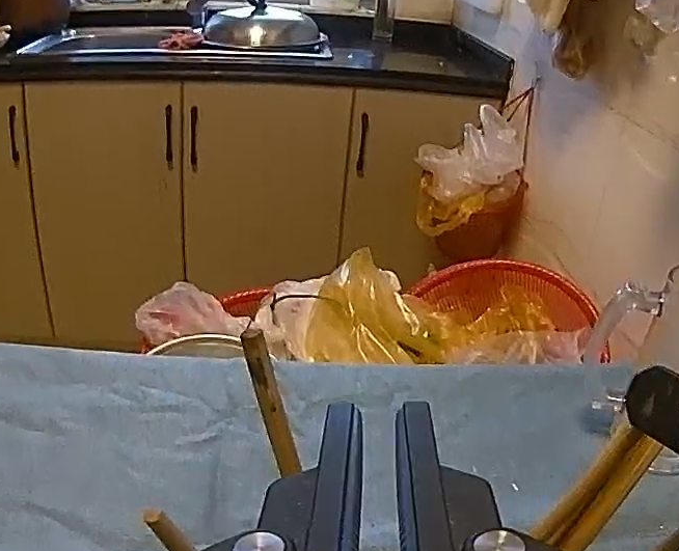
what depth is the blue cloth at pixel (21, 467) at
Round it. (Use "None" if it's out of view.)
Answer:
40 centimetres from the camera.
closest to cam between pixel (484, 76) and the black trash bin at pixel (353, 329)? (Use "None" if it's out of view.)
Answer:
None
